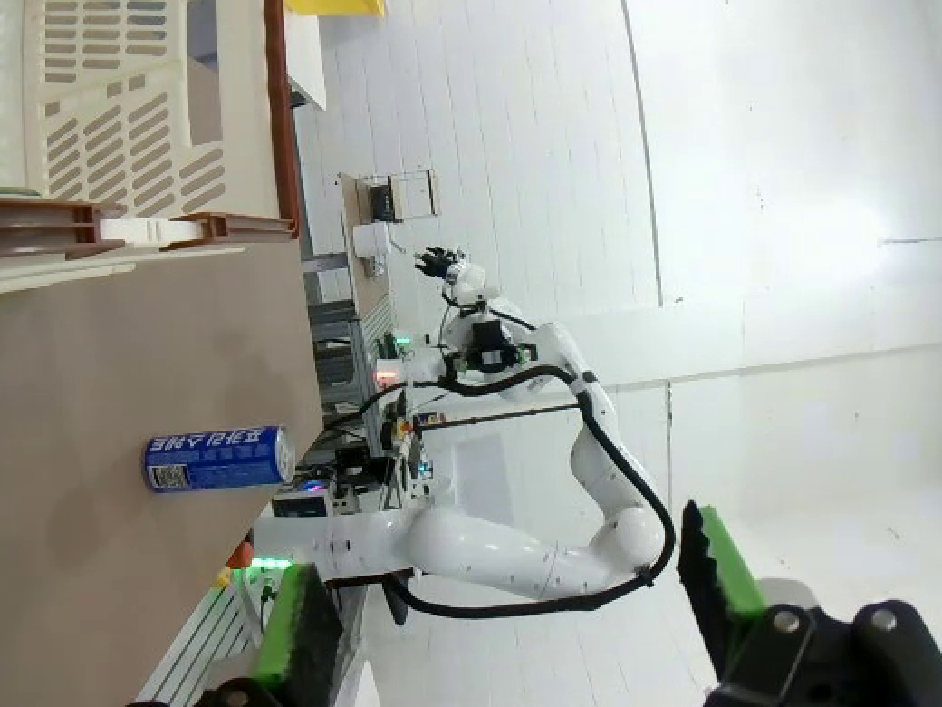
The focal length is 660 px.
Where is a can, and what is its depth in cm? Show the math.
Pixel: (241, 455)
Edge pixels: (216, 431), (221, 487)
Size in the image = √((221 − 216)² + (487 − 431)²) = 56 px
Actual size ≈ 4.9 cm
Distance from the camera = focal length × actual size ÷ size in the image = 660 × 4.9 ÷ 56 = 57.8 cm
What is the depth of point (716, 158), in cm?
393.7
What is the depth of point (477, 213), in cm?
418.5
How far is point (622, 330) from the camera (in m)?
4.353
